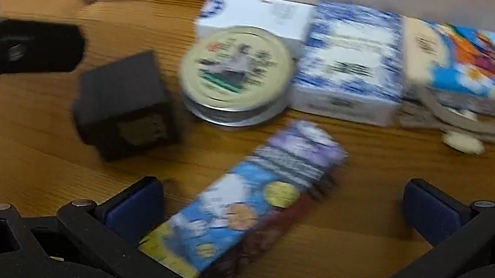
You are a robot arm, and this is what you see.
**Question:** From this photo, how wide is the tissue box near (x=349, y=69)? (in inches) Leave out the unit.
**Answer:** 1.9

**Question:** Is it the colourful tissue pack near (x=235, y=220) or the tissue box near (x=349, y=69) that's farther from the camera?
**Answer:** tissue box

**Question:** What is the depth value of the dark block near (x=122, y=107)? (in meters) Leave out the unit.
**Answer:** 0.144

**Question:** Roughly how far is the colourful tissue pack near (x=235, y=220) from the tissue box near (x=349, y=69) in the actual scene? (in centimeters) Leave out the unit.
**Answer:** 8.7

